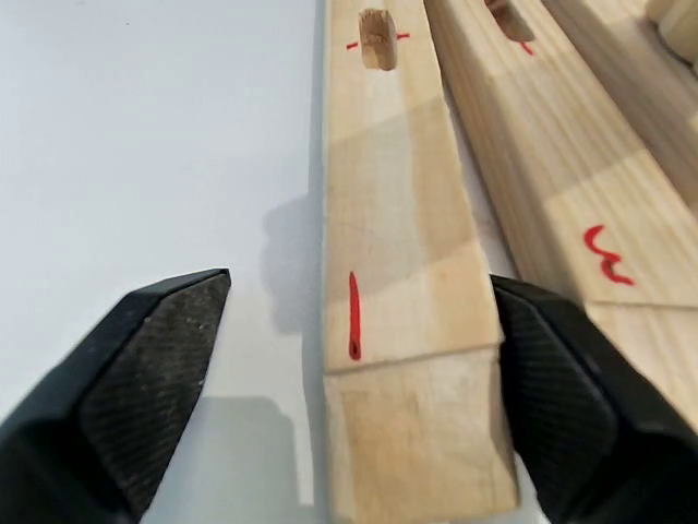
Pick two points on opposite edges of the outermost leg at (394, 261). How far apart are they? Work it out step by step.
Physical size ≈ 3.8 cm
Edges: (324, 265), (483, 256)
Size in the image = √((483 - 324)² + (265 - 256)²) = 159 px
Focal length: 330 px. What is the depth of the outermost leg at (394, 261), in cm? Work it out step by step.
Distance = focal length × physical size / size in the image = 330 × 3.8 / 159 = 7.9 cm
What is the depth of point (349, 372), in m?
0.07
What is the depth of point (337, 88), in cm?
10.8
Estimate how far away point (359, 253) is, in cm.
8.1
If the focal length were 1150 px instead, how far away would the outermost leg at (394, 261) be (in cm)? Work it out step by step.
Distance = focal length × physical size / size in the image = 1150 × 3.8 / 159 = 27.5 cm
